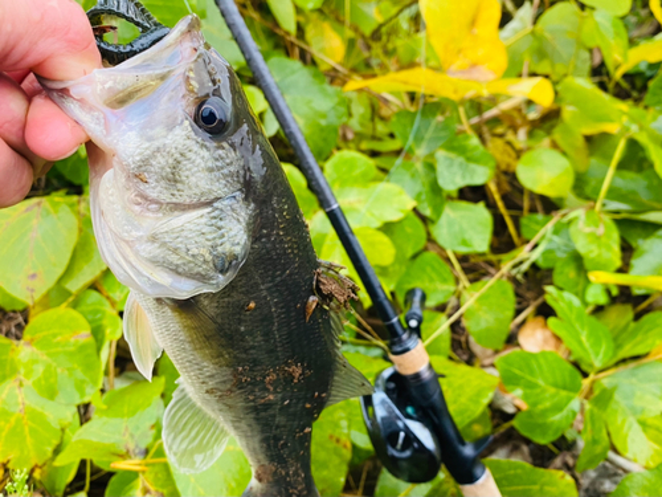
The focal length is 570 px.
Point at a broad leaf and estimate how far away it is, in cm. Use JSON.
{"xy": [61, 357], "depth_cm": 31.7}
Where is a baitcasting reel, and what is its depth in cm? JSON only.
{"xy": [417, 422], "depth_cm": 29.2}
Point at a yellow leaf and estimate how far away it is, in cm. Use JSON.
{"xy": [456, 86], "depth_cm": 36.7}
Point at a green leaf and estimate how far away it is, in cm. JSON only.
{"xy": [118, 426], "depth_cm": 31.5}
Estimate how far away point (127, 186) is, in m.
0.209
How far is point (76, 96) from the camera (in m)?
0.197
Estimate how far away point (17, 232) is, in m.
0.312
